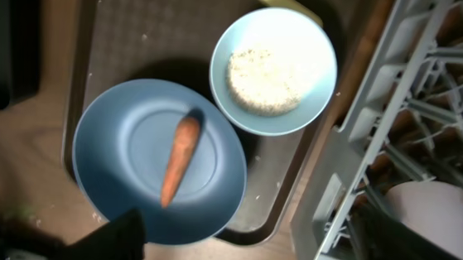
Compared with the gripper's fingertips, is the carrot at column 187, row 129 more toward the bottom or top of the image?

Top.

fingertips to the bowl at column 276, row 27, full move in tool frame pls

2.9 centimeters to the right, 5.4 centimeters up and 21.0 centimeters forward.

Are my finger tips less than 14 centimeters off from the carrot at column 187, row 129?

No.

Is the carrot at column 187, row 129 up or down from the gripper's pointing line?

Down.

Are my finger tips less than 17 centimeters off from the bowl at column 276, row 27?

No.

